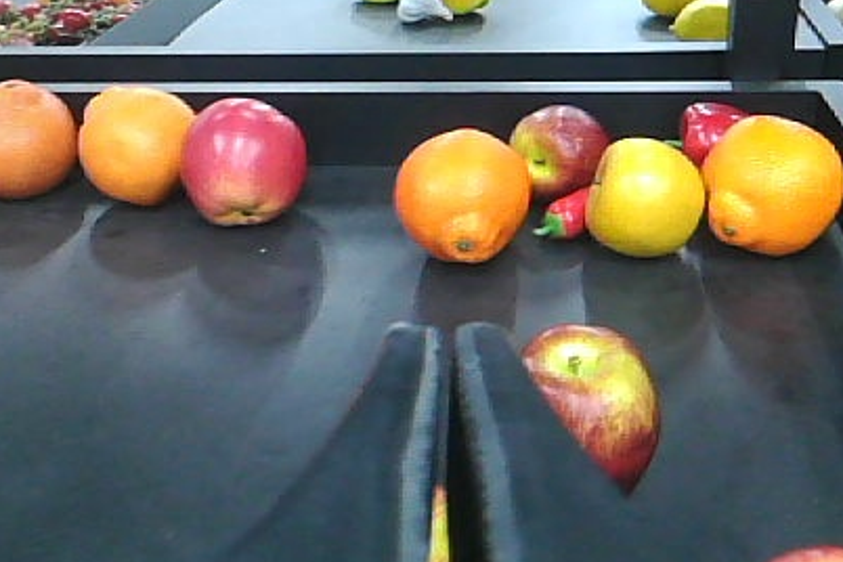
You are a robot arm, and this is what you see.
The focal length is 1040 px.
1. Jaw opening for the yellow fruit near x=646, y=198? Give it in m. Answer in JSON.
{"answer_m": 0.074}
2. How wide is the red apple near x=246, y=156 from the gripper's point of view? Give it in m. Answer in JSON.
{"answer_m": 0.090}
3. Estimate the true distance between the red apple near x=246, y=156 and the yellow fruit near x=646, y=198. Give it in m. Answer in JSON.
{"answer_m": 0.292}
